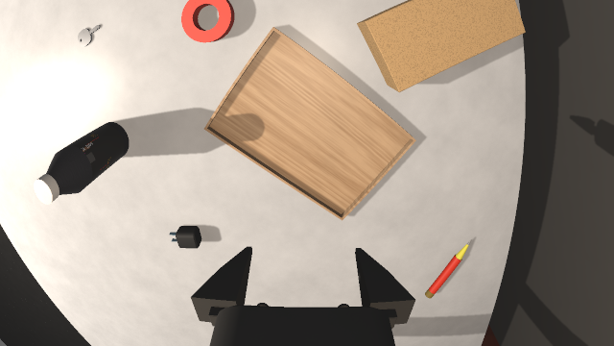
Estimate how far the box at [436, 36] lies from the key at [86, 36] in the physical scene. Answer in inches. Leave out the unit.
17.3
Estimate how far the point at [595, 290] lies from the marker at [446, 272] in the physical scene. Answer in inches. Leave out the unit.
14.3
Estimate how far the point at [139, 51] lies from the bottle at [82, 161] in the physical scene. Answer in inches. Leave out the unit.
6.2
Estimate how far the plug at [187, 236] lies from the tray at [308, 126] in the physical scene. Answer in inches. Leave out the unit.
9.3
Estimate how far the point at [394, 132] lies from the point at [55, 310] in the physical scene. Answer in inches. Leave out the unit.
102.8
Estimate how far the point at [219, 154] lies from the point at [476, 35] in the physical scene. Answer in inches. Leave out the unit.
13.8
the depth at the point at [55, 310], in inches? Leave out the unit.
63.1
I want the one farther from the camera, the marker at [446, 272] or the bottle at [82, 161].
marker
